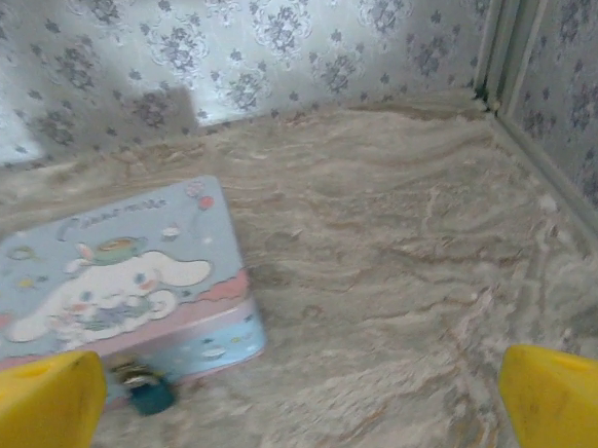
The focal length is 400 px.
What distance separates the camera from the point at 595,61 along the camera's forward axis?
367 millimetres

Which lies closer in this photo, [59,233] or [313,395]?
[313,395]

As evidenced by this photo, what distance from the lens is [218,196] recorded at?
0.30 m

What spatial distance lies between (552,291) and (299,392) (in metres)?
0.20

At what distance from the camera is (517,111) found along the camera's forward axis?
0.50 metres

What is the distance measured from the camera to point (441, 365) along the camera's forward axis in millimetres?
275

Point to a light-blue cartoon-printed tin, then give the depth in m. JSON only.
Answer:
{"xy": [113, 271], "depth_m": 0.268}

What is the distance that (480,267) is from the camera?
0.32 m

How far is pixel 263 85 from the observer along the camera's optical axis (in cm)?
48.0

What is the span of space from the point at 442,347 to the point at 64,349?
0.24 metres

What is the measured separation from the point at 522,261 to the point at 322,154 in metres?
0.22

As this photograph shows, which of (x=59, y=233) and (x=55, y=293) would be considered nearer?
(x=55, y=293)

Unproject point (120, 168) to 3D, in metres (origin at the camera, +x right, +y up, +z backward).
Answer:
(-0.209, 0.066, -0.468)

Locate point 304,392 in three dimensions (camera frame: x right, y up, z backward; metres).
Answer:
(0.004, -0.114, -0.275)

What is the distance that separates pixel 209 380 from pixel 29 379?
0.23m

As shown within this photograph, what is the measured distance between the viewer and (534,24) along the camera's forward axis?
0.43 meters

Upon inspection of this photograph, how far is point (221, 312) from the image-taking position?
23.8cm

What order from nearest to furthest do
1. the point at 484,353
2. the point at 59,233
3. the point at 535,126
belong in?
the point at 484,353, the point at 59,233, the point at 535,126

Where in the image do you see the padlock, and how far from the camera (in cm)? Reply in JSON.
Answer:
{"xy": [151, 390], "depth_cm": 26.1}
